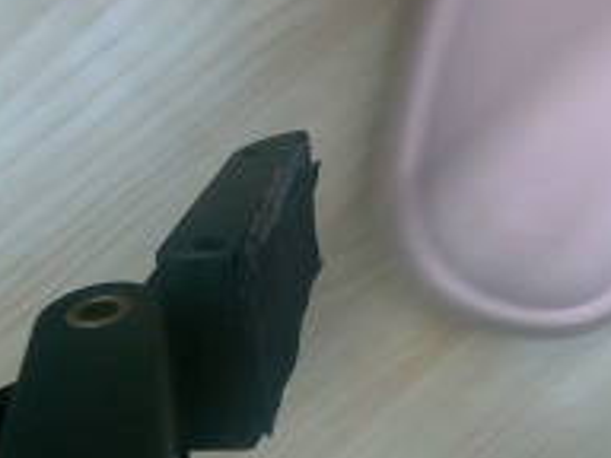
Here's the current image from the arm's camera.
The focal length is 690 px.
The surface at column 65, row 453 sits 6.1 cm from the camera.
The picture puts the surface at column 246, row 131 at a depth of 21.3 cm.
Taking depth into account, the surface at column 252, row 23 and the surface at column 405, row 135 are 5.7 cm apart.
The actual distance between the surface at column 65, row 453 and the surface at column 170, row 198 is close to 15.9 cm.
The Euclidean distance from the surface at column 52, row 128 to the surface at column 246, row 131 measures 5.8 cm.
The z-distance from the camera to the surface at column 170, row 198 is 21.7 cm.
